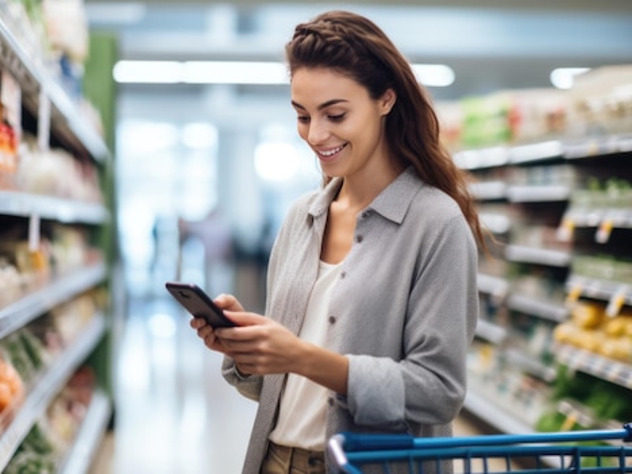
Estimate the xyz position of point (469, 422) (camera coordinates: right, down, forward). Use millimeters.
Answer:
(1146, 1387, 6079)

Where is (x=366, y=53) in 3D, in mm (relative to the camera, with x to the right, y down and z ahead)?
(109, -398, 1747)

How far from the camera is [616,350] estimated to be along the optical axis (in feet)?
12.5

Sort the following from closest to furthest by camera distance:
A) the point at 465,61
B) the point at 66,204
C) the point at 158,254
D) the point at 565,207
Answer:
the point at 66,204 → the point at 565,207 → the point at 465,61 → the point at 158,254

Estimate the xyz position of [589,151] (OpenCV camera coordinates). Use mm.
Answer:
(1376, -429, 4119)

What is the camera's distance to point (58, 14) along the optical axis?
376cm

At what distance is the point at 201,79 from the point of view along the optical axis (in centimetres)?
1178

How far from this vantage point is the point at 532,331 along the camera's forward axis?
217 inches

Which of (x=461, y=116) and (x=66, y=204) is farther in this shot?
(x=461, y=116)

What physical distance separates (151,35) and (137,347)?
3.76 metres

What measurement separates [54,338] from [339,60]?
2466mm

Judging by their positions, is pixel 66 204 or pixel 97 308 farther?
pixel 97 308

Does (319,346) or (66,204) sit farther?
(66,204)

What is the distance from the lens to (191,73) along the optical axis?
1170 centimetres

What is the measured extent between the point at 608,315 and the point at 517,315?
5.81 feet

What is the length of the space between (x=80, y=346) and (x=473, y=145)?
358 cm

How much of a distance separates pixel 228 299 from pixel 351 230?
0.33m

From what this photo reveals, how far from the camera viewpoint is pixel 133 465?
468 cm

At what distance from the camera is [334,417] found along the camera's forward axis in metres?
1.66

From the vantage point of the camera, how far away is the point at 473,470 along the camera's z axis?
169 inches

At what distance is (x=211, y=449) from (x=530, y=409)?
2.03 m

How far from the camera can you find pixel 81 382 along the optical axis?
4.85m

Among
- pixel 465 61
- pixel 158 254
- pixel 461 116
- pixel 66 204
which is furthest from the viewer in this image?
pixel 158 254
